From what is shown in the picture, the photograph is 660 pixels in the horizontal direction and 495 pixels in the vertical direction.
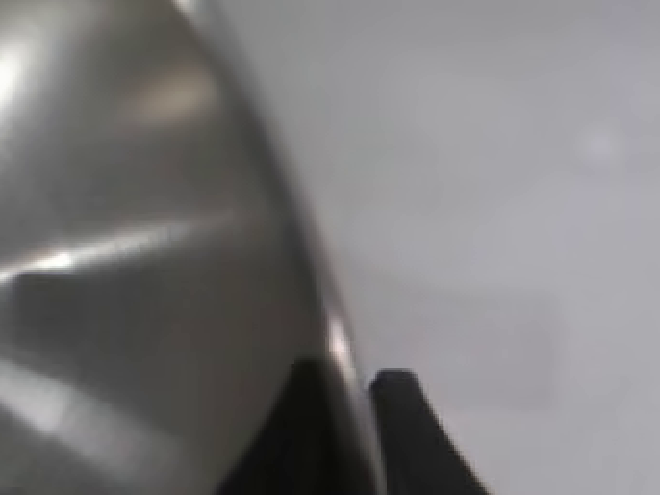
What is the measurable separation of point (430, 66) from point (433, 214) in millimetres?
30

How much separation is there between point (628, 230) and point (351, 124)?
0.058 m

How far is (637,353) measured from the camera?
19.4 cm

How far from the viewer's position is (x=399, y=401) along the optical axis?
0.114m

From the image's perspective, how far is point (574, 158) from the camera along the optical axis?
7.39 inches

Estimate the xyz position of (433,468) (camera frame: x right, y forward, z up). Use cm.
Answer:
(1.0, 9.8, -2.2)

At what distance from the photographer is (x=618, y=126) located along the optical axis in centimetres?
18.4

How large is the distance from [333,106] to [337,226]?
0.079 feet

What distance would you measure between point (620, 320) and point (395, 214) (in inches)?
1.92

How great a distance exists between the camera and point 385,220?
0.198 metres

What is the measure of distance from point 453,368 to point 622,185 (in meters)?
0.050

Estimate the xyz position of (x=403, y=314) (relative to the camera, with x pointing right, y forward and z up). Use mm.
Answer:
(15, 201, -14)

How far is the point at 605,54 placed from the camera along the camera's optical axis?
0.181 metres

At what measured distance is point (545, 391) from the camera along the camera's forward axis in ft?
0.653

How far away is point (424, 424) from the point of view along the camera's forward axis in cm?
10.8

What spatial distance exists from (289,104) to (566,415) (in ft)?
0.273

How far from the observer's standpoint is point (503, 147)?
190 millimetres

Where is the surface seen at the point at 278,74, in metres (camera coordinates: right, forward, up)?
(-0.010, 0.194, 0.034)
